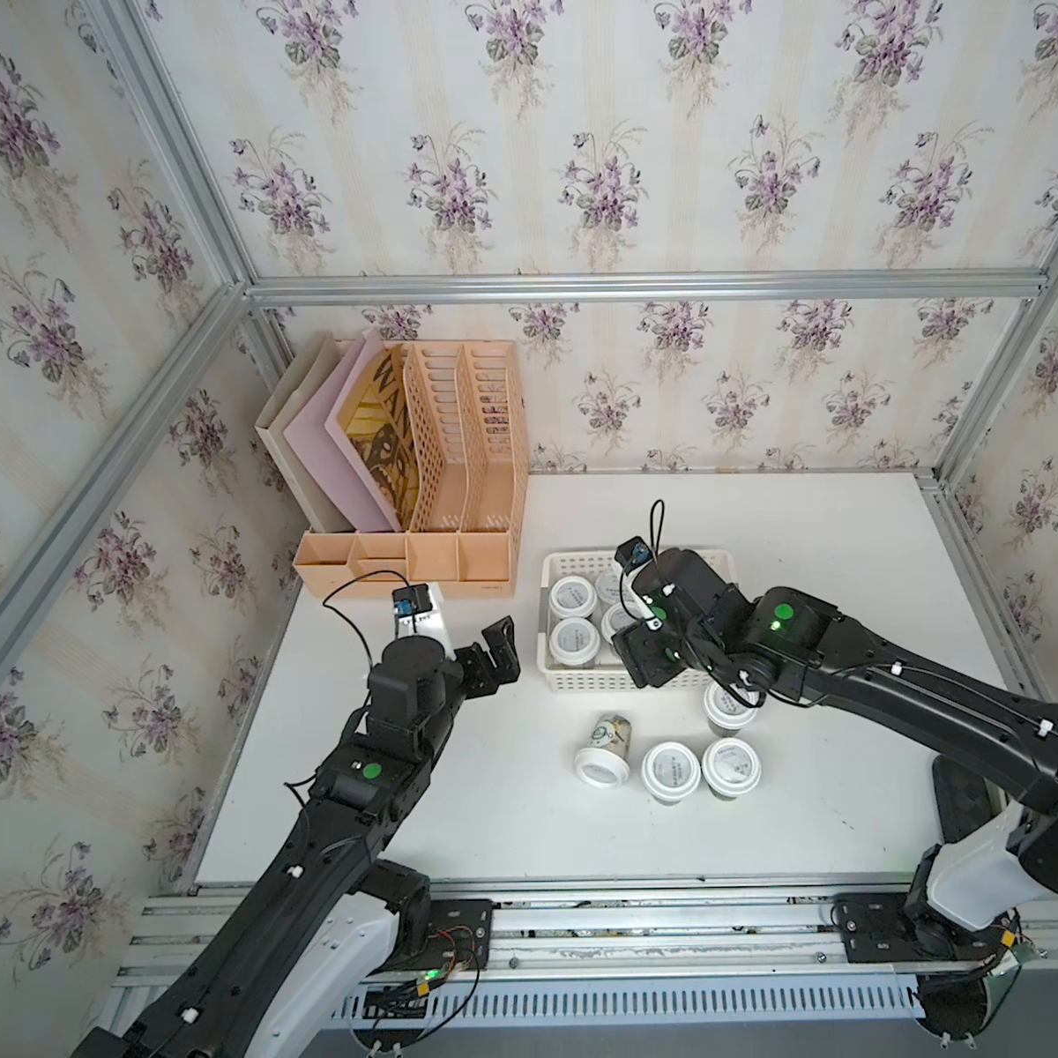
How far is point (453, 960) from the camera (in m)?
0.709
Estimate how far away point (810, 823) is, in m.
0.836
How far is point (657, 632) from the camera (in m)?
0.663
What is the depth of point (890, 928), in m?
0.747
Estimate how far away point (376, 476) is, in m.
0.976
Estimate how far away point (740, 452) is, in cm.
124.7
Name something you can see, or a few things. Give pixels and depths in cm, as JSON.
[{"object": "pink folder", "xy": [339, 472], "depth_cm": 93.6}, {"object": "yellow black patterned book", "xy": [392, 469], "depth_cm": 103.3}, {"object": "beige folder", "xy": [315, 501], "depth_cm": 96.3}, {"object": "aluminium rail frame", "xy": [587, 957], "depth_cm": 73.5}]
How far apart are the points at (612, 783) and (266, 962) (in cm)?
45.1
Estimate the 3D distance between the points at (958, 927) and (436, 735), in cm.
54.5
